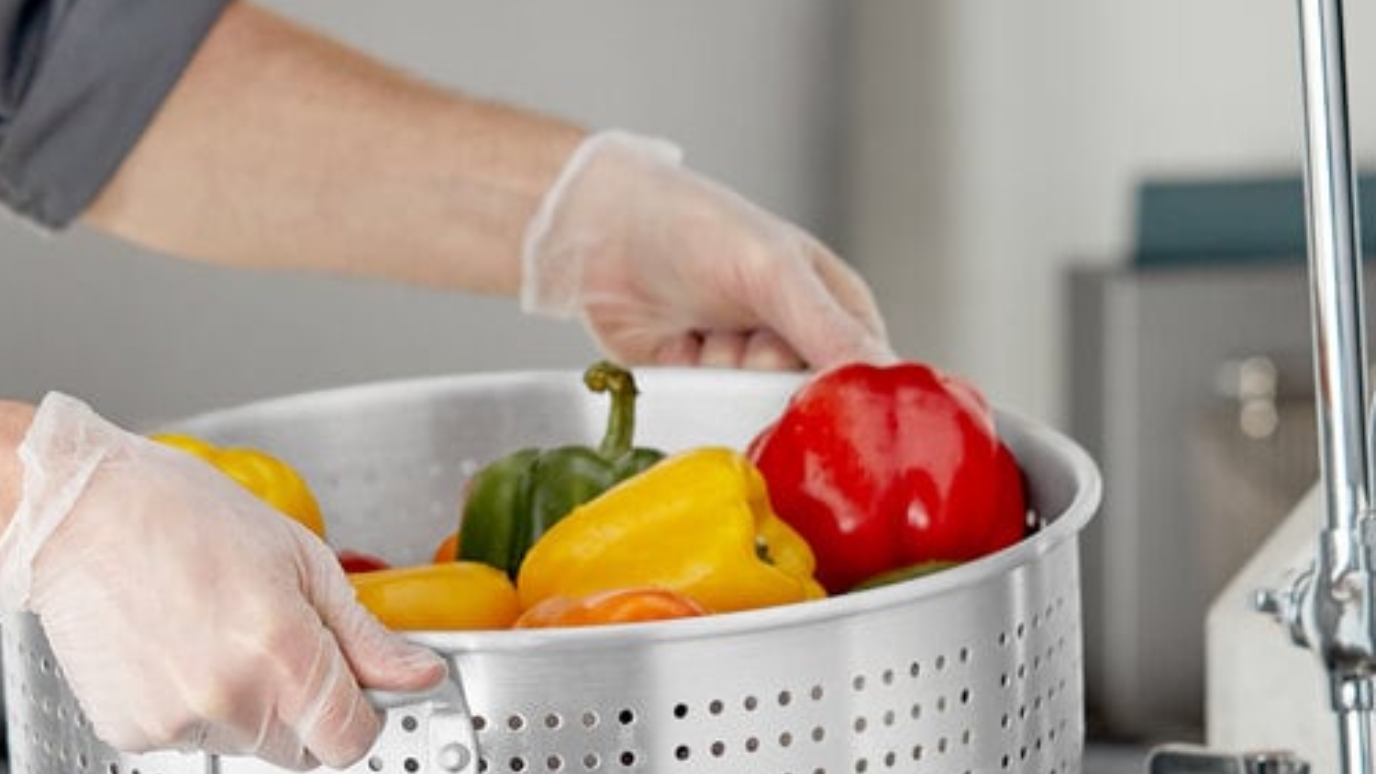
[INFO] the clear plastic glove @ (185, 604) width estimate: 0.3 feet
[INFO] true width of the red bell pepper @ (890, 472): 0.3 feet
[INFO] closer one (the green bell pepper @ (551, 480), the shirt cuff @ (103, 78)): The green bell pepper
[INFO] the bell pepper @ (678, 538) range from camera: 5.6 feet
